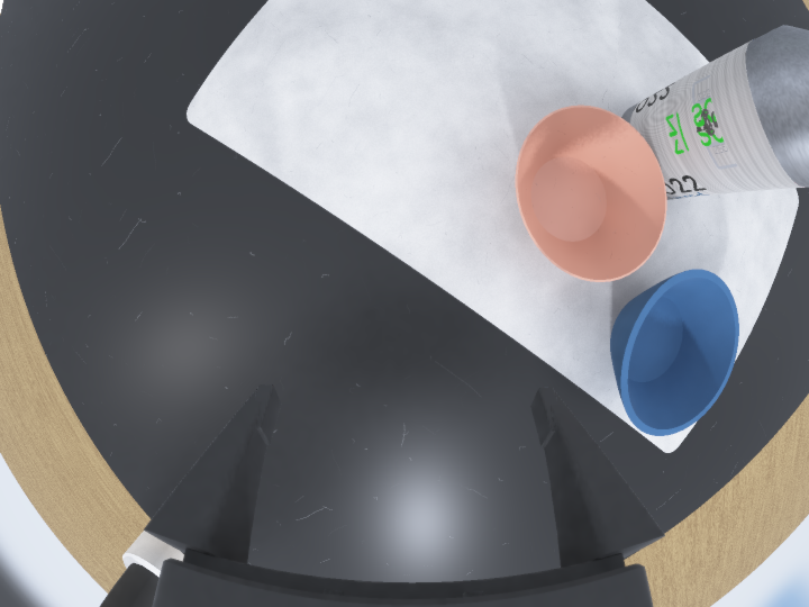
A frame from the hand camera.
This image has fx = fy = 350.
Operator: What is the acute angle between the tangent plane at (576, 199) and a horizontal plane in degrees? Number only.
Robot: 0
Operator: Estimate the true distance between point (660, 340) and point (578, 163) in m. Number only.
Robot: 0.13
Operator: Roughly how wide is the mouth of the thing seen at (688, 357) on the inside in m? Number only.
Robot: 0.09
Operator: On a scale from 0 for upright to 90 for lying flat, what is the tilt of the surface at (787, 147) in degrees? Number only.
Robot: 0
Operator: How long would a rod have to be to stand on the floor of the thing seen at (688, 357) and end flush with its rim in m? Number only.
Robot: 0.04
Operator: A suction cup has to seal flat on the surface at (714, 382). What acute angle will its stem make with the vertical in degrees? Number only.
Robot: 70
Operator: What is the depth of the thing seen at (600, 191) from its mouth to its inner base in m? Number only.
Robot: 0.03
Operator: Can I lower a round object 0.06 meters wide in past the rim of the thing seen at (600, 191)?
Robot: yes
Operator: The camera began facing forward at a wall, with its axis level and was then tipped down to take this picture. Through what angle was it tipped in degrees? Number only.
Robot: 80
